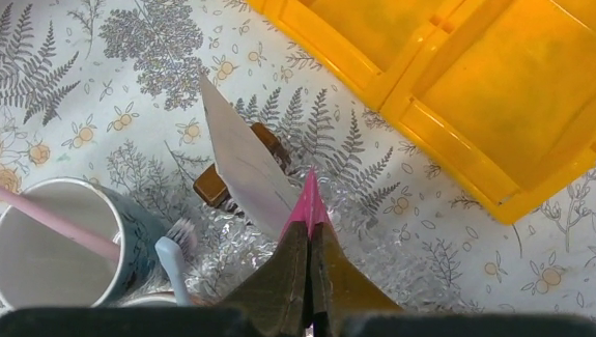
Relative to the camera, point (x=317, y=166) sits at a depth of 35 centimetres.
From where the picture was taken, point (x=417, y=216) is about 34 centimetres away.
Relative to the camera, point (x=75, y=159) sits at a depth of 38 centimetres.
